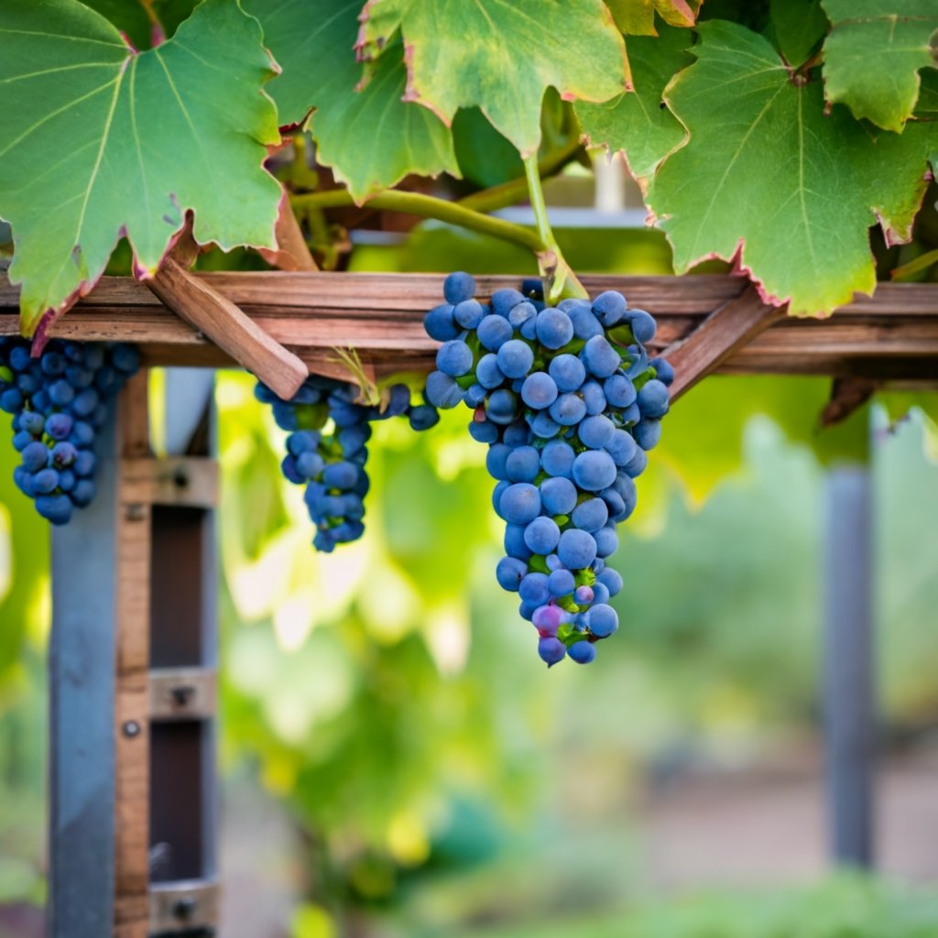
**Question:** From this vantage point, how far off is the diagonal wooden brace located at (224, 321)? No need to be exact. Tell me briefly.
**Answer:** Close to 727 millimetres.

**Question:** How far back from the lens is the large bunch of blue grapes located at (553, 439)? No need to be exact. Tell me briefly.
**Answer:** Estimated at 700 millimetres.

**Question:** Please compute the straight-line distance between the large bunch of blue grapes located at (553, 439) and the diagonal wooden brace located at (224, 321). No need to be exact. Tell me briefly.
**Answer:** ~151 millimetres

**Question:** Is it the point at (599, 488) or the wooden trellis post located at (138, 686) that's farther from the camera? Tell me briefly.
**Answer:** I'd go with the wooden trellis post located at (138, 686).

**Question:** Give me the range from the camera to the vine stem located at (427, 211). No need to be exact. Tell me briefly.
**Answer:** Somewhere near 794 millimetres.

**Question:** Work out how far the point at (421, 297) is from the camera's viewpoint. No need to be exact. Tell me briefly.
**Answer:** 746 millimetres or so.

